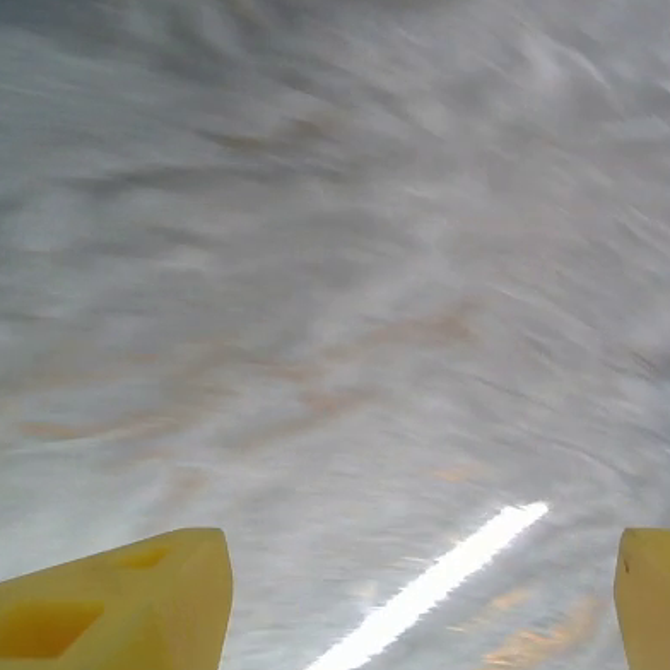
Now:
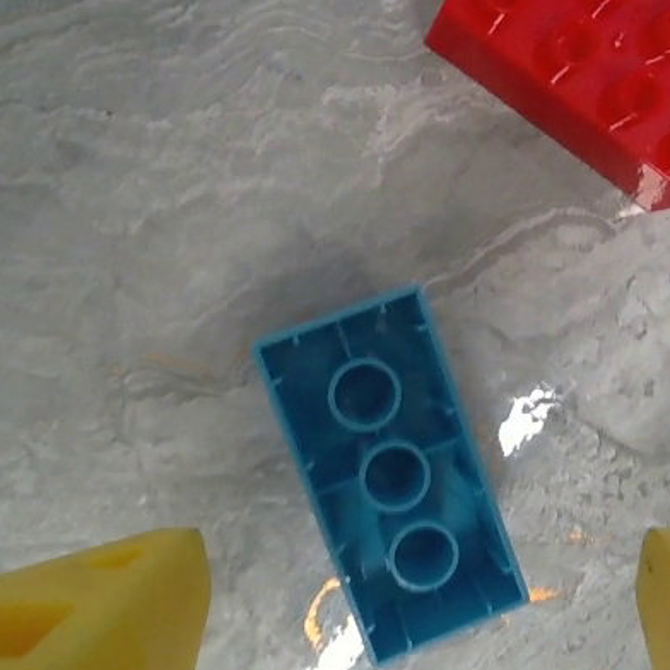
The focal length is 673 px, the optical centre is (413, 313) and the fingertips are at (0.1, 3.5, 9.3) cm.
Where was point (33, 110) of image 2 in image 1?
[613, 204]
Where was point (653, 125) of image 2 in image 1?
out of view
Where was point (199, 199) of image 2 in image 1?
out of view
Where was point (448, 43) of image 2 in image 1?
out of view
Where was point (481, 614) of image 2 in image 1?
out of view
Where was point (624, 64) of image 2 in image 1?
out of view
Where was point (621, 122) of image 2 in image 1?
out of view
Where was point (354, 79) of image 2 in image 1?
out of view
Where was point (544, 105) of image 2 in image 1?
out of view
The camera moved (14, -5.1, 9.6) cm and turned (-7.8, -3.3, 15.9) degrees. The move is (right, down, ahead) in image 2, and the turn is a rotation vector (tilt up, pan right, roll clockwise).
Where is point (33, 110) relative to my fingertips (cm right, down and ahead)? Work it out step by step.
Match in image 1: (613, 204)
Lens distortion: small
With the camera's turn undone = (613, 204) rotated by (7.8, 3.3, -15.9) degrees = (611, 46)
Shift in x = 611 - 33 = 578 px
Pixels from centre = 611 - 413 = 198 px
Depth = (focal length · move right - pixels from centre · move ahead) / shift = (673 · 14 - 198 · 9.6) / 578 = (9422 - 1900.8) / 578 = 7521.2 / 578 = 13.0 cm
Right of the camera = (x - centre x) · depth / focal length = (33 - 413) · 13.0 / 673 = -7.3 cm
Down from the camera = (y - centre y) · depth / focal length = (110 - 313) · 13.0 / 673 = -3.9 cm
From the fingertips = (right, down, depth) - fingertips = (-7.3, -3.9, 13.0) - (0.1, 3.5, 9.3) = (-7.4, -7.4, 3.7) cm
If I closed now, would that point be between the fingertips? no
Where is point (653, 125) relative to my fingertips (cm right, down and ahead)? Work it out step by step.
Match in image 1: out of view, so can't triangulate
Depth ≈ 12.9 cm
Right of the camera = (x - centre x) · depth / focal length = (653 - 413) · 12.9 / 673 = 4.6 cm
Down from the camera = (y - centre y) · depth / focal length = (125 - 313) · 12.9 / 673 = -3.6 cm
From the fingertips = (right, down, depth) - fingertips = (4.6, -3.6, 12.9) - (0.1, 3.5, 9.3) = (4.5, -7.1, 3.6) cm
If I closed now, would that point be between the fingertips? no
